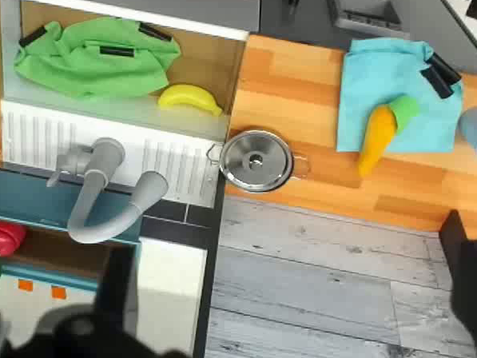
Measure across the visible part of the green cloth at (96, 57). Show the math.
Real span ≈ 24.2 cm
Edge pixels: (17, 57), (177, 57)
Span in pixels = 177 - 17 = 160 px
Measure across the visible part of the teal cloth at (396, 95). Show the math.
Real span ≈ 15.0 cm
Edge pixels: (340, 94), (462, 98)
Span in pixels = sqrt((462 - 340)^2 + (98 - 94)^2) = 122 px
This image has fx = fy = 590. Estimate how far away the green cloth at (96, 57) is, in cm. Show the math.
Depth = focal length * real span / span in pixels = 590 * 24.2 / 160 = 89.2 cm
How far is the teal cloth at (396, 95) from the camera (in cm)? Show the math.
Depth = focal length * real span / span in pixels = 590 * 15.0 / 122 = 72.5 cm
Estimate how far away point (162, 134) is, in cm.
86.0
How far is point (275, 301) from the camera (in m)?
0.76
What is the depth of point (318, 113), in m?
0.79
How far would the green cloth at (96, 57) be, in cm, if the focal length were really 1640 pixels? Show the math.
Depth = focal length * real span / span in pixels = 1640 * 24.2 / 160 = 248.1 cm
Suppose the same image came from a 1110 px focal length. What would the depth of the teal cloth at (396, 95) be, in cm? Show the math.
Depth = focal length * real span / span in pixels = 1110 * 15.0 / 122 = 136.5 cm
